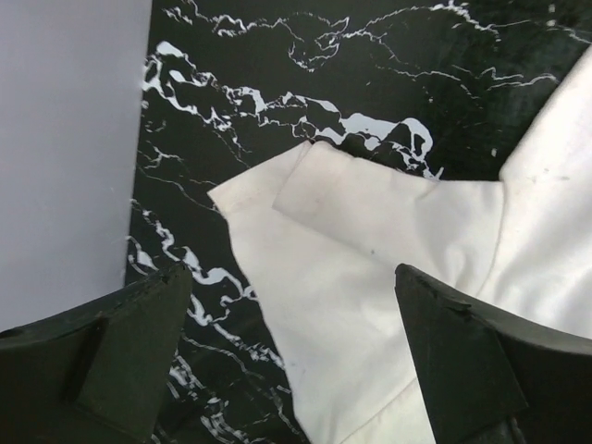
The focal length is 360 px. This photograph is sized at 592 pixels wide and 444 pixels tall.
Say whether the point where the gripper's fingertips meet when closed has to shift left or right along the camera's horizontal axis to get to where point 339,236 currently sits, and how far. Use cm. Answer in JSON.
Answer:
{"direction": "right", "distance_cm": 2.7}

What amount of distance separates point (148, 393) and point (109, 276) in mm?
268

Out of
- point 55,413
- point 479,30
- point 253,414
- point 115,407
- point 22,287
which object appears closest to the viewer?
point 55,413

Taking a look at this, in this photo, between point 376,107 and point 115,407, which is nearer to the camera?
point 115,407

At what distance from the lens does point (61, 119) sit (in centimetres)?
23.7

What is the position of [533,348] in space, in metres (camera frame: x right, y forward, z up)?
(0.044, 0.066, -0.023)

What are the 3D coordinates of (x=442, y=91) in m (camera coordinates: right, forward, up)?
(0.070, 0.172, 0.065)

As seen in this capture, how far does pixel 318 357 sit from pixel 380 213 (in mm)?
116

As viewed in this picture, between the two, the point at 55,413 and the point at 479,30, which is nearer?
the point at 55,413

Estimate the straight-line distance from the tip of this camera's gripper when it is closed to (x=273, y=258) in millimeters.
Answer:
100

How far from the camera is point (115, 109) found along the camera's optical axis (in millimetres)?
265

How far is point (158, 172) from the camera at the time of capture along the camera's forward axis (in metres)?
0.29

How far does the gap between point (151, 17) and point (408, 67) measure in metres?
0.19

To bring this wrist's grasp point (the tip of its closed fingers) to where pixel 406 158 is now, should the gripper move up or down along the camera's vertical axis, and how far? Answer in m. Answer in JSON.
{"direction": "up", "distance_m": 0.054}

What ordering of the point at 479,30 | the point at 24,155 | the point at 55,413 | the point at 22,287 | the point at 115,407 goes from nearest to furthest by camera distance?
1. the point at 55,413
2. the point at 115,407
3. the point at 479,30
4. the point at 24,155
5. the point at 22,287

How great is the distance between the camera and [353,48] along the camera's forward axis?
188 millimetres

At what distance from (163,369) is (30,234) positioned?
203 mm

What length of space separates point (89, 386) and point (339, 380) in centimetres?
20.0

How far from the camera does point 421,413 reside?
0.724 feet

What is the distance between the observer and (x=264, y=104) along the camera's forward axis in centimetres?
22.4

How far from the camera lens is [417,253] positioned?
195 millimetres

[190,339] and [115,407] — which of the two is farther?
[190,339]

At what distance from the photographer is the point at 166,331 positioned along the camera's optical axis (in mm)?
120

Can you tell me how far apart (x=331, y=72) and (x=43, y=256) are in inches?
9.82

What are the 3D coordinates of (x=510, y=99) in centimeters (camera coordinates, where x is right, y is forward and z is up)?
(9.5, 15.9, 5.6)

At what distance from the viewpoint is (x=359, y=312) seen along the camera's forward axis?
226mm

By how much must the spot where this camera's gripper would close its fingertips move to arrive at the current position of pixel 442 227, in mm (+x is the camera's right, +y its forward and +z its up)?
(77, 37, 18)
